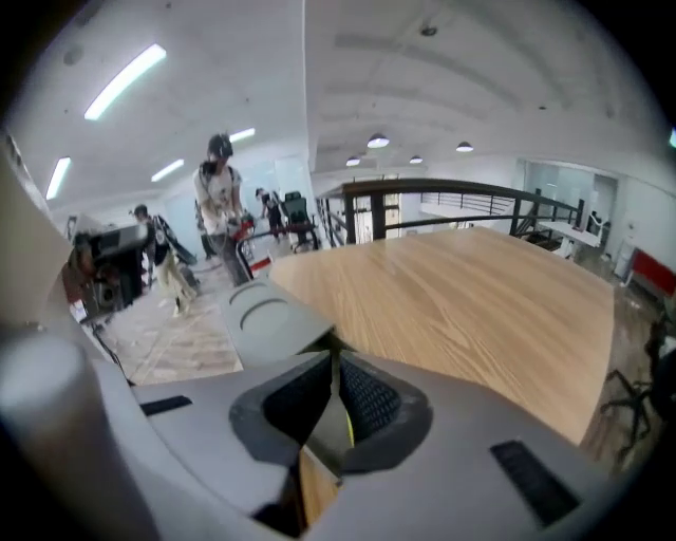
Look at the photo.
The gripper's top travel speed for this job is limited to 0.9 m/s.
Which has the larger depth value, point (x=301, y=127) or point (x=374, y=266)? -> point (x=301, y=127)
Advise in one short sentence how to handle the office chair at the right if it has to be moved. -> Roll it slowly on its base and keep it clear of the table.
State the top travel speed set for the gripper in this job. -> 0.9 m/s
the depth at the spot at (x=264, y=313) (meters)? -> 0.24
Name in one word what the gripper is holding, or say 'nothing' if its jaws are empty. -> Nothing
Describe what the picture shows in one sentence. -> A fisheye view over a gripper shows a wood-topped table in a bright white room, with a dark railing behind it and several people standing on the left.
